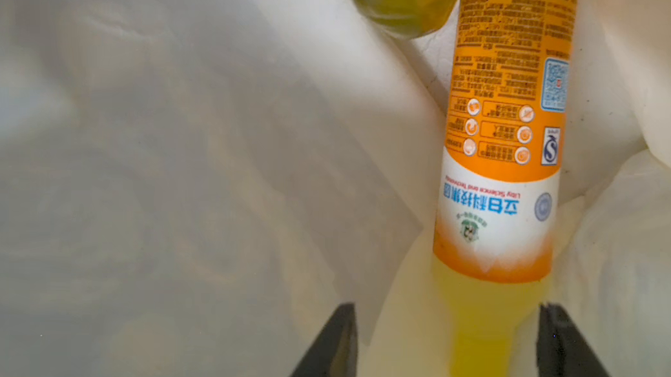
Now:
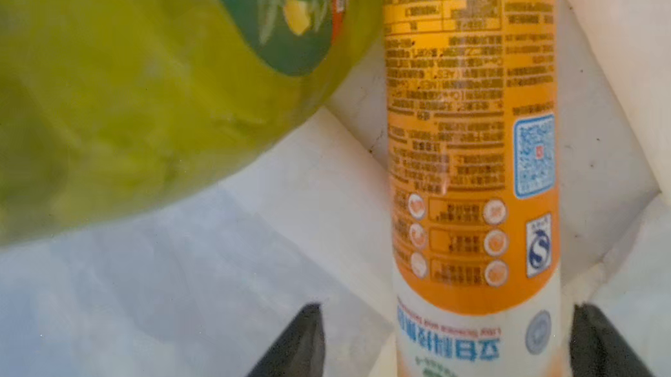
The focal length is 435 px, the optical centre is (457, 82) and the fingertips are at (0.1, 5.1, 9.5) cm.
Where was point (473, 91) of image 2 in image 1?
[523, 33]
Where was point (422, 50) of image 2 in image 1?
[493, 4]
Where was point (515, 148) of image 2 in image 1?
[544, 76]
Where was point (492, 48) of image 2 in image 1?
[538, 8]
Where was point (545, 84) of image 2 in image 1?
[567, 41]
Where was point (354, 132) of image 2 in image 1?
[420, 72]
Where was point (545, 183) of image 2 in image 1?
[560, 105]
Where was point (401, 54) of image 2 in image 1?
[477, 7]
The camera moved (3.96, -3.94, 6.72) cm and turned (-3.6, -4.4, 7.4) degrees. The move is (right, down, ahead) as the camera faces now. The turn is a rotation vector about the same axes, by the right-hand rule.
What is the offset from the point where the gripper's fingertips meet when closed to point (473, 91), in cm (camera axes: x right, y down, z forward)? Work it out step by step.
In image 1: (523, 33)
Lens distortion: small
With the camera's turn undone = (523, 33) rotated by (3.6, 4.4, -7.4) degrees = (550, -6)
Parallax in y = -6 - 91 = -97 px
Pixels from centre = -6 - 82 = -88 px
Depth = (focal length * move down - pixels from centre * move ahead) / parallax = (435 * (-3.94) - (-88) * 6.72) / (-97) = (-1713.9 - (-591.36)) / (-97) = -1122.54 / (-97) = 11.6 cm
Right of the camera = (x - centre x) * depth / focal length = (473 - 457) * 11.6 / 435 = 0.4 cm
Down from the camera = (y - centre y) * depth / focal length = (91 - 82) * 11.6 / 435 = 0.2 cm
From the fingertips = (right, down, depth) - fingertips = (0.4, 0.2, 11.6) - (0.1, 5.1, 9.5) = (0.3, -4.9, 2.1) cm
If I closed now, would that point be between the fingertips? no
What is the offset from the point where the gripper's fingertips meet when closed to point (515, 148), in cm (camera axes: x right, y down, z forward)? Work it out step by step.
In image 1: (544, 76)
Lens distortion: small
With the camera's turn undone = (544, 76) rotated by (3.6, 4.4, -7.4) degrees = (576, 35)
Parallax in y = 35 - 148 = -113 px
Pixels from centre = 35 - 82 = -47 px
Depth = (focal length * move down - pixels from centre * move ahead) / parallax = (435 * (-3.94) - (-47) * 6.72) / (-113) = (-1713.9 - (-315.84)) / (-113) = -1398.06 / (-113) = 12.4 cm
Right of the camera = (x - centre x) * depth / focal length = (515 - 457) * 12.4 / 435 = 1.7 cm
Down from the camera = (y - centre y) * depth / focal length = (148 - 82) * 12.4 / 435 = 1.9 cm
From the fingertips = (right, down, depth) - fingertips = (1.7, 1.9, 12.4) - (0.1, 5.1, 9.5) = (1.6, -3.2, 2.9) cm
If I closed now, would that point be between the fingertips? no
